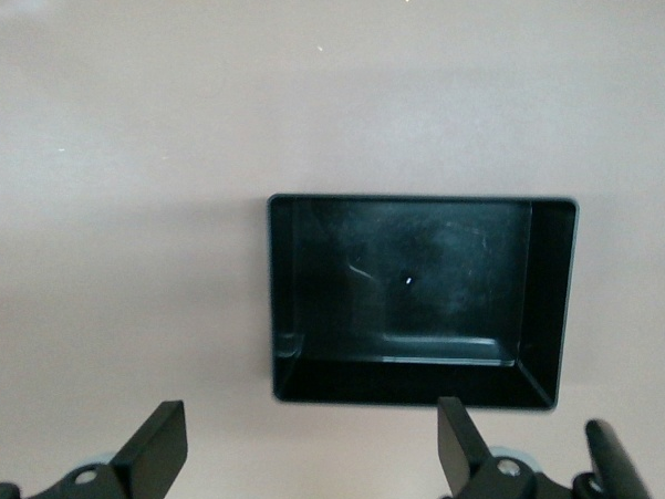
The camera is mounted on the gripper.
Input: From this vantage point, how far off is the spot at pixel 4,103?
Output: About 56.3 cm.
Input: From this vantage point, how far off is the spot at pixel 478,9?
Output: About 49.0 cm.
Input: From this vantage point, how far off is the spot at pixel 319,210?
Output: About 55.0 cm.
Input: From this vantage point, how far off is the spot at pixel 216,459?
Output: About 63.6 cm.
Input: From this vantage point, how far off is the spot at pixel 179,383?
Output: About 61.8 cm.
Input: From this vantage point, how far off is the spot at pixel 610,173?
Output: About 51.0 cm.
